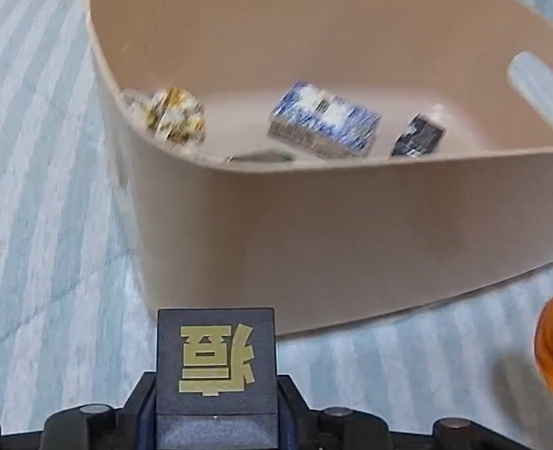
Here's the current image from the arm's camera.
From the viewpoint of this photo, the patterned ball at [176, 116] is 31.7 centimeters away.
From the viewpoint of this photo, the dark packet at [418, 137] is 34.0 centimeters away.
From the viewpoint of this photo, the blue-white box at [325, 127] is 33.0 centimeters away.
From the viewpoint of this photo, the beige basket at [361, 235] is 18.6 centimeters away.
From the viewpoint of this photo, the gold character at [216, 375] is 13.3 centimeters away.
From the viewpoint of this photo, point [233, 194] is 15.2 centimeters away.
